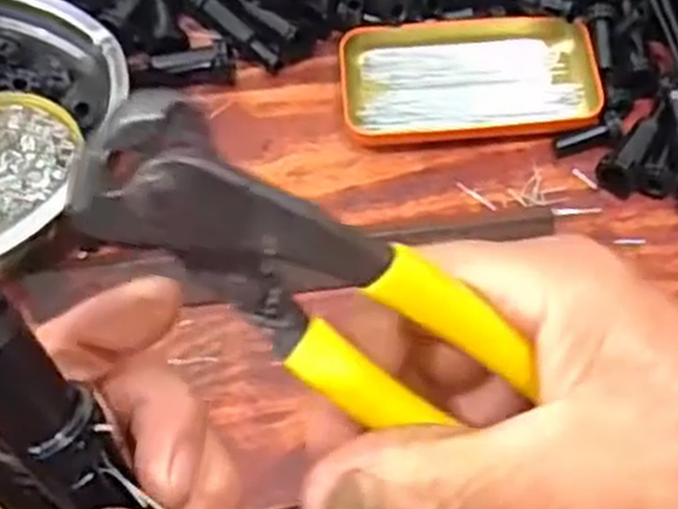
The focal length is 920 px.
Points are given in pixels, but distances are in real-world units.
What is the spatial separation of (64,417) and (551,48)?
0.409 meters

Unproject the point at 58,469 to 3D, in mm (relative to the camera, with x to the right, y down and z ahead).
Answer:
(-62, 48, 214)

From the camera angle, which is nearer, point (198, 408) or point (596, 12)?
point (198, 408)

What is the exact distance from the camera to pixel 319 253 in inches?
7.52

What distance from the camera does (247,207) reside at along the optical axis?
0.601 feet

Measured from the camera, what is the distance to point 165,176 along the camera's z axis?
0.576 feet

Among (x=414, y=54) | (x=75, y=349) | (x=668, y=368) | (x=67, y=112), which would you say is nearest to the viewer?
(x=668, y=368)

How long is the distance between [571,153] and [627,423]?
33.9 centimetres

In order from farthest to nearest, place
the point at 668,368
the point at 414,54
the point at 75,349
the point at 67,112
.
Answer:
1. the point at 414,54
2. the point at 67,112
3. the point at 75,349
4. the point at 668,368

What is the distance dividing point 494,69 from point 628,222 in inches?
4.93

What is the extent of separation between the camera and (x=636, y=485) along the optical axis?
0.184 m

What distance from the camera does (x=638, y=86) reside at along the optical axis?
20.27 inches

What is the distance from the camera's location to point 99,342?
23.1 centimetres

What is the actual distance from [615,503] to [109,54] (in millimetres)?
394

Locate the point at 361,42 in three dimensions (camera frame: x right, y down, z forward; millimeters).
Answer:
(13, -124, 544)

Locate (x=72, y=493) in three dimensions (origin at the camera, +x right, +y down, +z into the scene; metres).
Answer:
(-0.061, 0.055, 0.220)

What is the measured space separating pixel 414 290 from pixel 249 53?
0.388 meters

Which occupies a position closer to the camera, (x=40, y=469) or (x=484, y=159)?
(x=40, y=469)

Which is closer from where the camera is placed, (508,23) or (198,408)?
(198,408)

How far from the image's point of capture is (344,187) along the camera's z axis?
1.681ft

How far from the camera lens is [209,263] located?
0.629 ft

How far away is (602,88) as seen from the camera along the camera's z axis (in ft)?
1.673

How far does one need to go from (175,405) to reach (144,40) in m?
0.364
